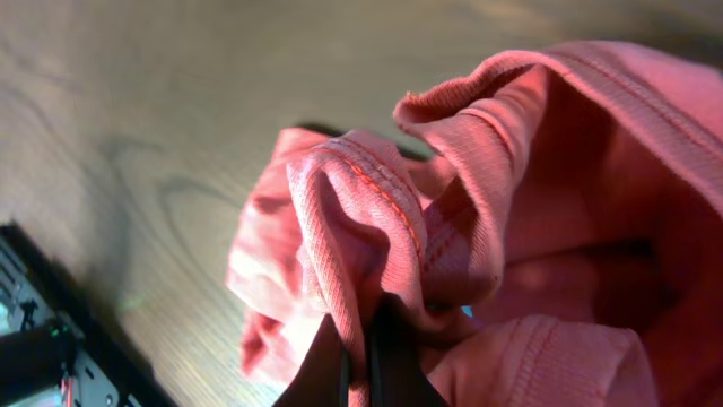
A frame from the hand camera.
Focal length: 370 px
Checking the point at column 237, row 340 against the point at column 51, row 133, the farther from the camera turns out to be the point at column 51, row 133.
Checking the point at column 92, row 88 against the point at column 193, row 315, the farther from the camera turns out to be the point at column 92, row 88.
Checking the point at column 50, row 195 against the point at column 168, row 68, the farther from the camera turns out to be the point at column 50, row 195.
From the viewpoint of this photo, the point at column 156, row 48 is 0.33 metres away.
